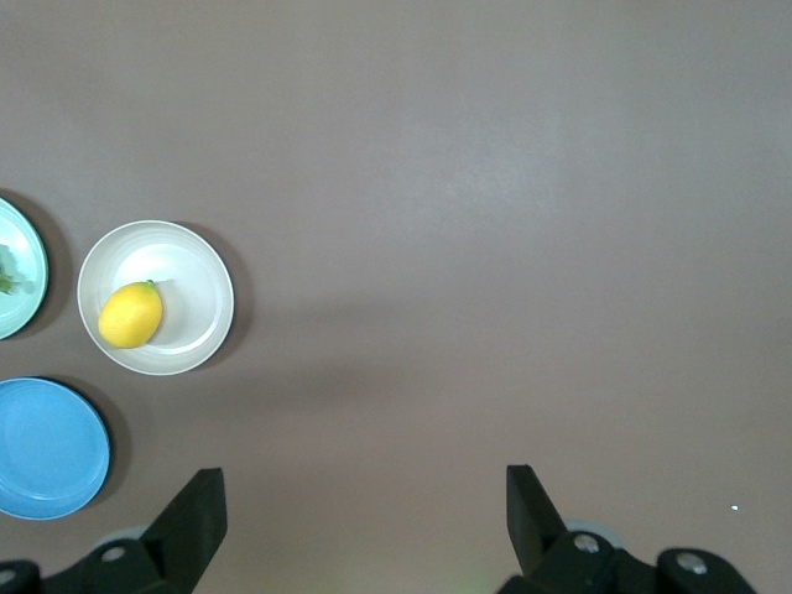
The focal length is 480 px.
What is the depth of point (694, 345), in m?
0.63
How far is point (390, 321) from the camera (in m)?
0.63
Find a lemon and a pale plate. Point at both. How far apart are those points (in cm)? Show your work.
Lemon: pixel (130, 316), depth ≈ 55.5 cm
Pale plate: pixel (163, 253), depth ≈ 61.3 cm
Gap in the image plane ≈ 8.0 cm
Depth gap = 61.3 - 55.5 = 5.8 cm
Distance = sqrt(gap in the image plane^2 + depth gap^2) = sqrt(8.0^2 + 5.8^2) = 9.9 cm
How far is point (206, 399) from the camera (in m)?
0.65
